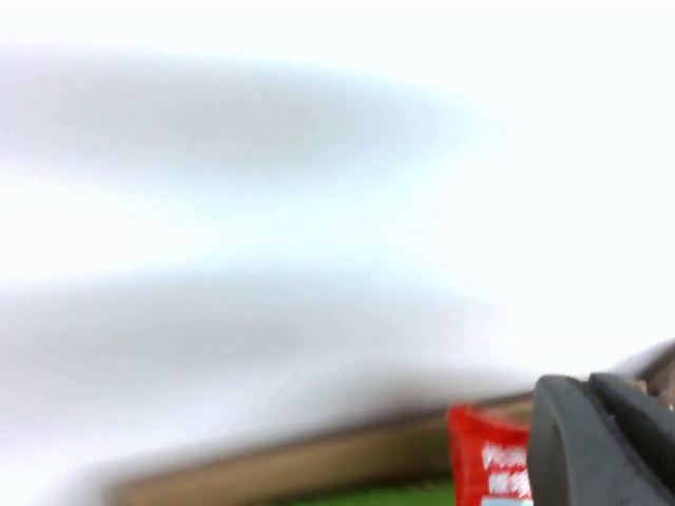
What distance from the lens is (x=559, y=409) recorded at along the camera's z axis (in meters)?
0.10

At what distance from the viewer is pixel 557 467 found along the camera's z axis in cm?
9.7

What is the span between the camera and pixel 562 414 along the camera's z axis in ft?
0.31

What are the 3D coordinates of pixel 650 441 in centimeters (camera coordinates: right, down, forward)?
(4.5, 2.6, 9.2)

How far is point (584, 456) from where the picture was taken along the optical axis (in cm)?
8.4

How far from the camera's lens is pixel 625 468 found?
8.1 cm

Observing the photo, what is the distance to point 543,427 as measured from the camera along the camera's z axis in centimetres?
10.6

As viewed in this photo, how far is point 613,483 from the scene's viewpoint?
0.08 m

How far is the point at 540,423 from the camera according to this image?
0.355ft

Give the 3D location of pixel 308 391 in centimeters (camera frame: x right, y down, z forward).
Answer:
(-1.3, 6.7, 33.0)

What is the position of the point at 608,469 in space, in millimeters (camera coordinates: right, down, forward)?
(34, 26, 80)

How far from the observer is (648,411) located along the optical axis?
9.6 centimetres
